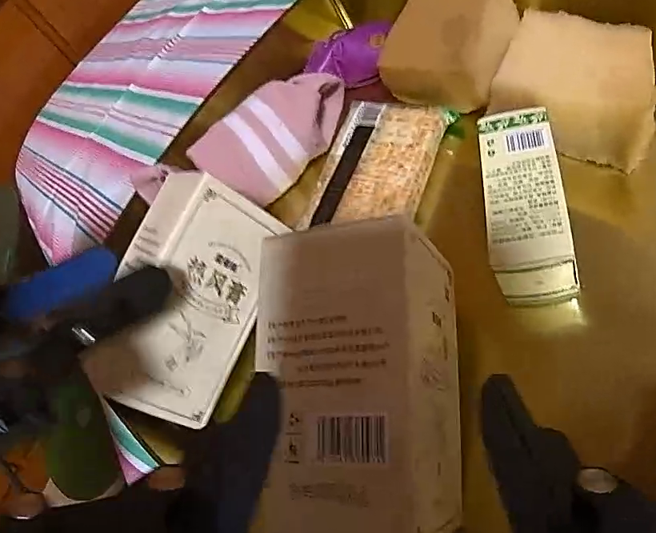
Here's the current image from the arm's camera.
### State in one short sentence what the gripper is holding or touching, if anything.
A box with a barcode is between the dark jaws, but it isn't clear that they are gripping it.

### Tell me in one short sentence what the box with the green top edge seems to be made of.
It seems to be made of thin printed card.

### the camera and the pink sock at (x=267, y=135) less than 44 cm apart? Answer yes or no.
Yes

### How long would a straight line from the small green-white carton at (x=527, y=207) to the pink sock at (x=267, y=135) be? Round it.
13 cm

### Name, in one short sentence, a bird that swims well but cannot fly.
A penguin swims well but cannot fly.

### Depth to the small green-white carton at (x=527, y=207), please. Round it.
16 cm

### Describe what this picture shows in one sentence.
A gripper is over a shiny gold-coloured surface with several printed boxes, a clear packet of pale crispy food, a pink fabric item with white stripes, a purple wrapped item, two tan blocks and a striped cloth.

